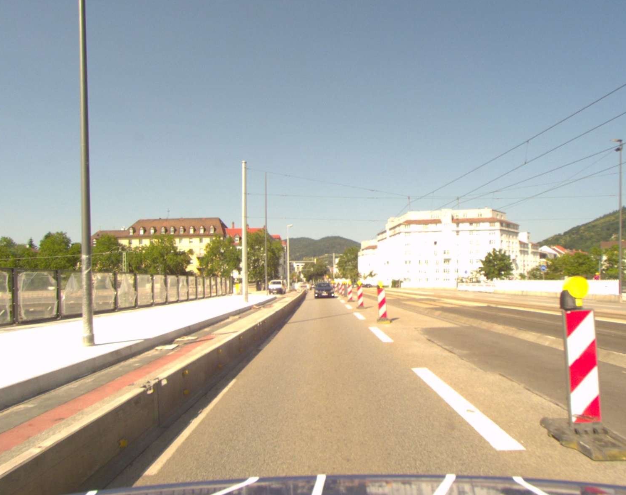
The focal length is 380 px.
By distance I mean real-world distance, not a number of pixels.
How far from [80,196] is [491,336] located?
10.6m

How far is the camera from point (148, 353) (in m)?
9.55

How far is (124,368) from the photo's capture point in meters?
8.18

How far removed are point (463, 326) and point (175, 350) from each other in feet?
28.7

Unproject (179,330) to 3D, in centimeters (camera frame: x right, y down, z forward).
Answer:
(-424, 268, 1212)

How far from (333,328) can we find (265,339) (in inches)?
125

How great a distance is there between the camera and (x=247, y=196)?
88.2 feet

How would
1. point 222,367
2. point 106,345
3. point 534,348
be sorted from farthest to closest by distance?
point 106,345 → point 534,348 → point 222,367

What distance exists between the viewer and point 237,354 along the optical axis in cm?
745

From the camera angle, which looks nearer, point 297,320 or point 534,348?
point 534,348

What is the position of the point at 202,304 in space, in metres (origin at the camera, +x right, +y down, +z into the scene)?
(-7.26, 3.78, 25.23)

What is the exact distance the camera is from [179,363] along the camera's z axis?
8.47 m

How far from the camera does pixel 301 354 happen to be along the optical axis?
854cm

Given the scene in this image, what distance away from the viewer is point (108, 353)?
844 cm

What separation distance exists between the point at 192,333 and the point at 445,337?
8.15 meters

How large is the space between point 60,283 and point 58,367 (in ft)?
28.1

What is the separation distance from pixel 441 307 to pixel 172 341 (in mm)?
12745

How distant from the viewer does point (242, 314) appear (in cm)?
2068

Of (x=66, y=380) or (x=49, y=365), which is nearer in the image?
(x=66, y=380)

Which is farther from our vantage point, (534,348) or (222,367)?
(534,348)

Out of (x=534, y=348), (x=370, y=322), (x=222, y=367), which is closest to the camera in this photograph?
(x=222, y=367)

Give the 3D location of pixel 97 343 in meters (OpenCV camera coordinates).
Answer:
(-5.43, 2.44, 9.57)

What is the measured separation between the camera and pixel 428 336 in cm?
1061
